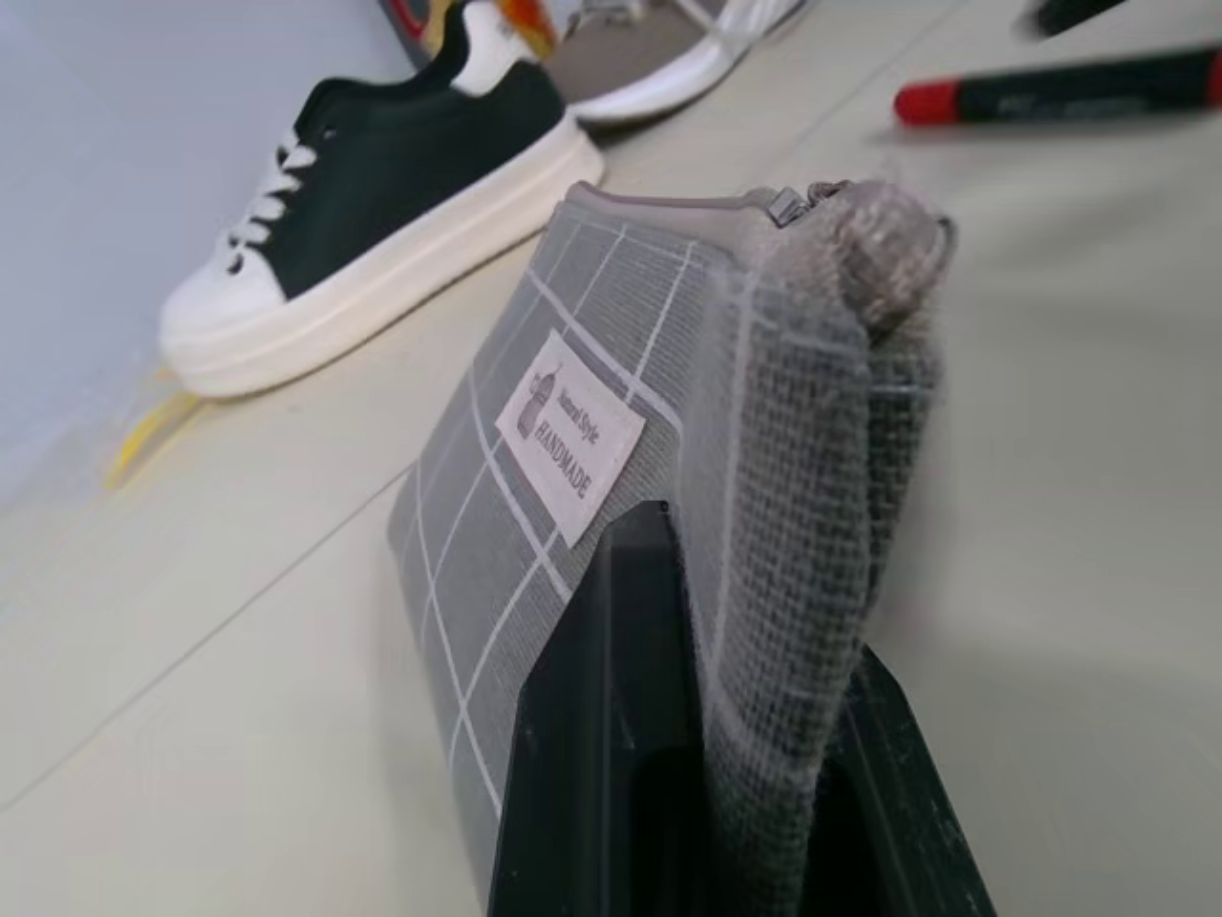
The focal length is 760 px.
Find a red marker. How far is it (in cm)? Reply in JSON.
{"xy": [1180, 81], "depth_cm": 23.3}
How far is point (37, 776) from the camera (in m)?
0.235
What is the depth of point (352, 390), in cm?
36.6
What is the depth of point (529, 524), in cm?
13.3
